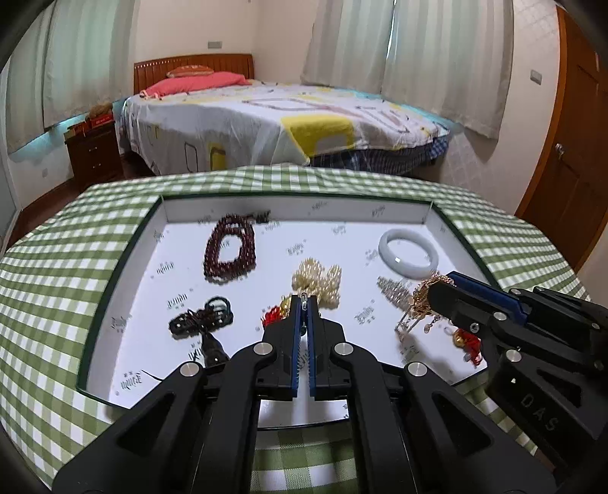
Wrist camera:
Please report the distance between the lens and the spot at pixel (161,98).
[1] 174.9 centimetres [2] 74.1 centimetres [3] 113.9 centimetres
[3] 113.9 centimetres
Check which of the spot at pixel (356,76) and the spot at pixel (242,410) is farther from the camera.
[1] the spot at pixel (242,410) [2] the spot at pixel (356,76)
[2] the spot at pixel (356,76)
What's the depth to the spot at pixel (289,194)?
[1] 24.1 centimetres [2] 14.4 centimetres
[1] 24.1 centimetres
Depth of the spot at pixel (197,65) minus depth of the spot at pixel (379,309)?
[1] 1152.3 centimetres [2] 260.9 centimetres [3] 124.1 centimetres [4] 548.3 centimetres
[3] 124.1 centimetres
